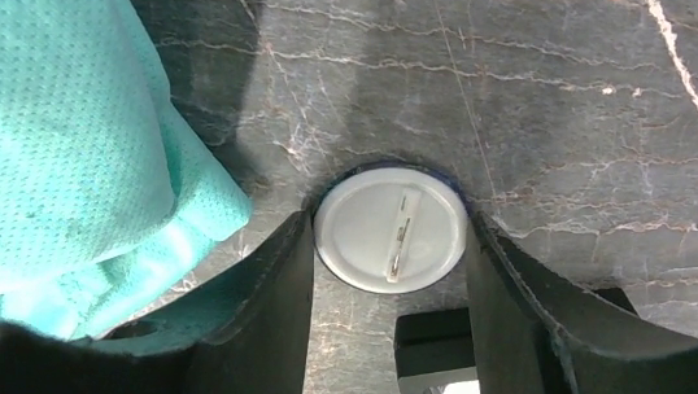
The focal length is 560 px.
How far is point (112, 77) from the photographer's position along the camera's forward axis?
0.299 ft

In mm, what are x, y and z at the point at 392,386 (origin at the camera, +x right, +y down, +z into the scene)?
(15, 63, 191)

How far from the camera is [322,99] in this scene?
0.134m

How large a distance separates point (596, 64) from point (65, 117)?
0.354 ft

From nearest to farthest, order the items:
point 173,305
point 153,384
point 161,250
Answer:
point 153,384 < point 173,305 < point 161,250

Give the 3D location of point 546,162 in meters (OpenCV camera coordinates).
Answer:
(0.051, -0.009, 0.139)

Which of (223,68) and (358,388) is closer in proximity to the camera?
(223,68)

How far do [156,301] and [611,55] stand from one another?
5.52 inches

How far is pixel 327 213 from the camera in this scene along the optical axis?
0.150 metres

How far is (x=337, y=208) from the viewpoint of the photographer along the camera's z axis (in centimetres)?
14.9

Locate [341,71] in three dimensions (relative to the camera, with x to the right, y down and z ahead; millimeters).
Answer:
(-1, -29, 130)

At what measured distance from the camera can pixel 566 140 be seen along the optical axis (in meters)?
0.135

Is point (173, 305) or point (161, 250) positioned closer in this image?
point (173, 305)

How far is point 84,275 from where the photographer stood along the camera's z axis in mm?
140

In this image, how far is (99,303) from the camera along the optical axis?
148 mm

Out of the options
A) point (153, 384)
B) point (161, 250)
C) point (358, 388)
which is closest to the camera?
point (153, 384)

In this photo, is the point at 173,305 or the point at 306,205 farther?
the point at 306,205

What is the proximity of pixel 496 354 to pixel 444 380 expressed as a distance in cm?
5.4

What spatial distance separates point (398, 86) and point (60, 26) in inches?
2.83

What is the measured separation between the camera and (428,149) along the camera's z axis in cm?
13.9

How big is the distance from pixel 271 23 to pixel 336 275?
7.2 cm

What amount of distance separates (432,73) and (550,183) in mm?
44

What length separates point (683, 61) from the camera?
0.121 m
